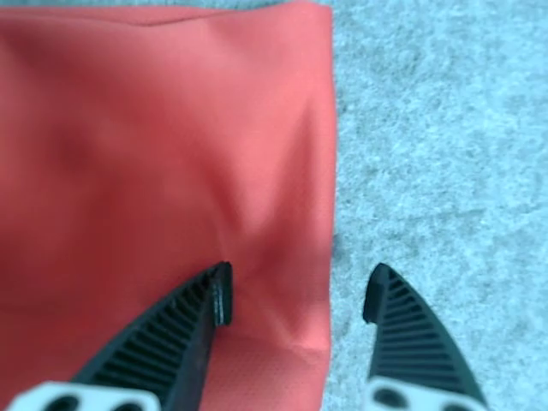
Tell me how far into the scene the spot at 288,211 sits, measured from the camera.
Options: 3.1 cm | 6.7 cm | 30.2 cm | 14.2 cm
14.2 cm
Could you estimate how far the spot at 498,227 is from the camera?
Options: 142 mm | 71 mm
142 mm
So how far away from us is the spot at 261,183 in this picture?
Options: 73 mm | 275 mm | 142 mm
142 mm
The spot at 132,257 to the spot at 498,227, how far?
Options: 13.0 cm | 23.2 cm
13.0 cm
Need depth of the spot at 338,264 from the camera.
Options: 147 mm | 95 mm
147 mm
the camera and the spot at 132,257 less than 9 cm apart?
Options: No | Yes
No
